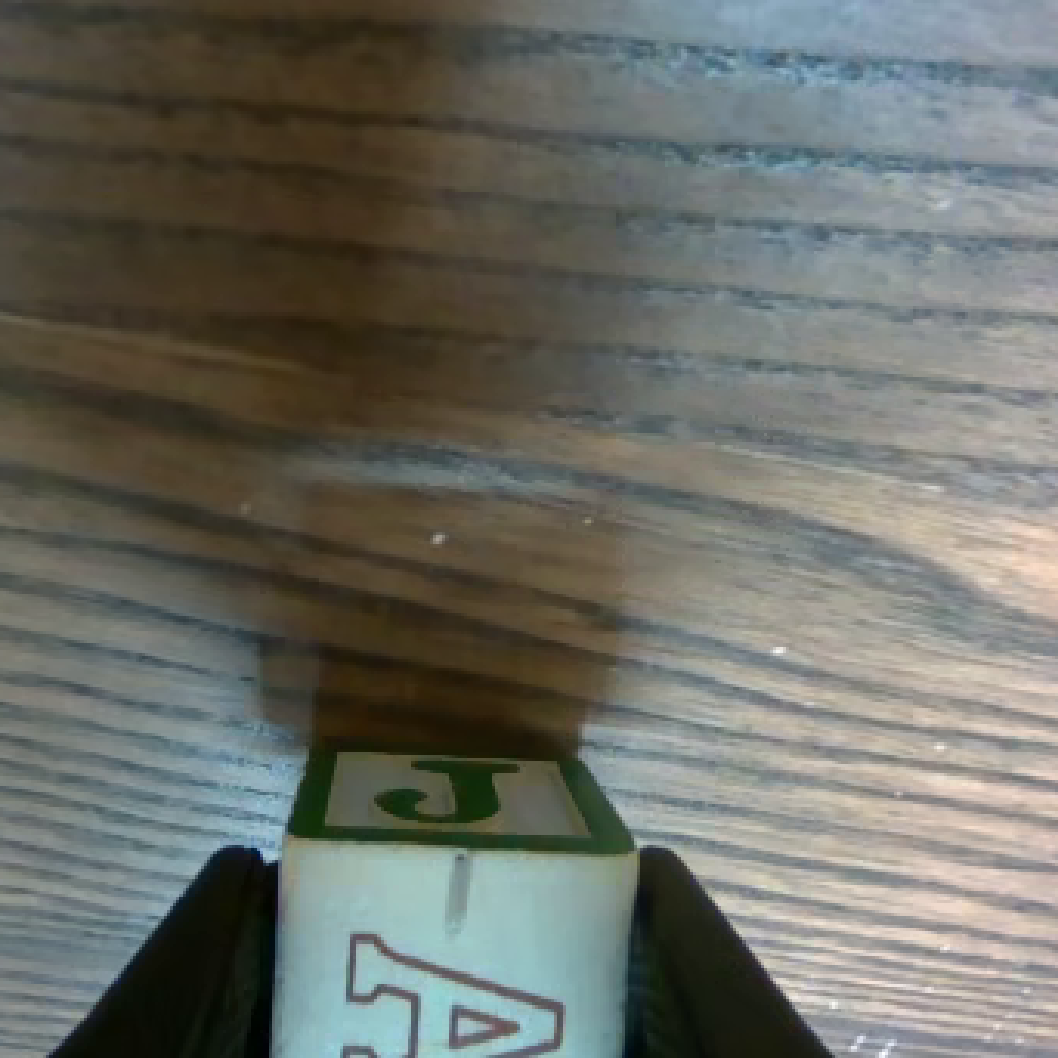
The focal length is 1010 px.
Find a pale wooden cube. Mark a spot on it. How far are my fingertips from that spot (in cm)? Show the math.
Where the fingertips would meet: pixel (411, 908), depth ≈ 9.5 cm
Pale wooden cube: pixel (456, 858), depth ≈ 8.3 cm
Forward = object depth - fingertip depth = 8.3 - 9.5 = -1.2 cm
Right of the fingertips ≈ 0.4 cm
Down from the fingertips ≈ -0.8 cm
Straight-line distance = √(forward² + right² + down²) = √((-1.2)² + 0.4² + (-0.8)²) = 1.5 cm
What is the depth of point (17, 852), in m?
0.118
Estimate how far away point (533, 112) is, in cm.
8.2
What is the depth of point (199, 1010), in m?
0.066
